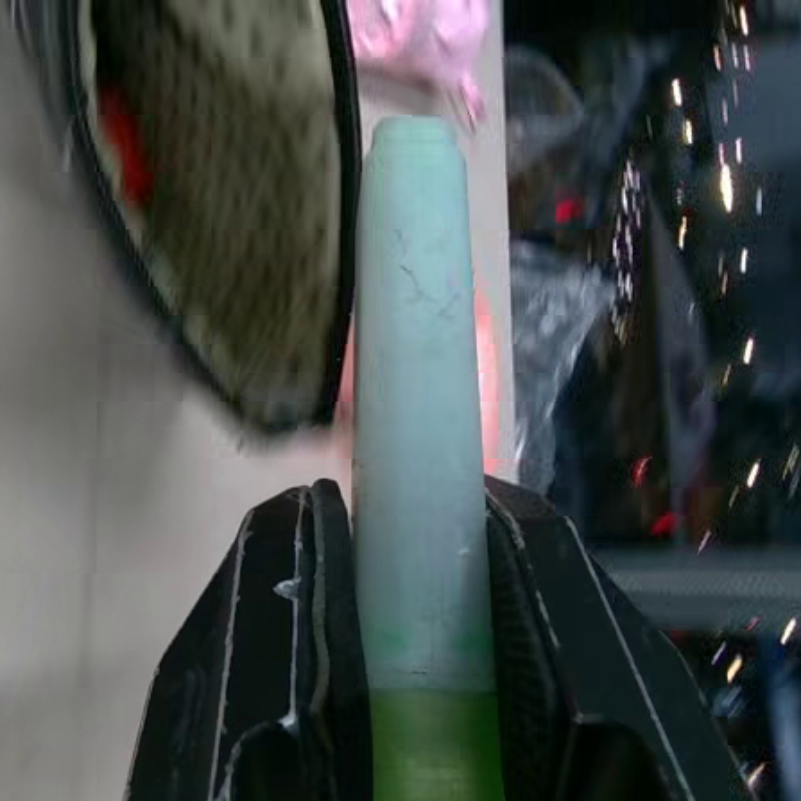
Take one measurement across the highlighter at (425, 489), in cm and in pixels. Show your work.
True size ≈ 1.5 cm
Edges: (354, 494), (483, 486)
Apparent size = sqrt((483 - 354)^2 + (494 - 486)^2) = 129 px
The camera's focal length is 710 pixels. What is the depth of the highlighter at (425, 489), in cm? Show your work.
Depth = focal length * true size / apparent size = 710 * 1.5 / 129 = 8.3 cm
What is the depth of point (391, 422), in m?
0.08
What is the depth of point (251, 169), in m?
0.14
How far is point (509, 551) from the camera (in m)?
0.07
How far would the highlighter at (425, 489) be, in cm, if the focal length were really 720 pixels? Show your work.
Depth = focal length * true size / apparent size = 720 * 1.5 / 129 = 8.4 cm
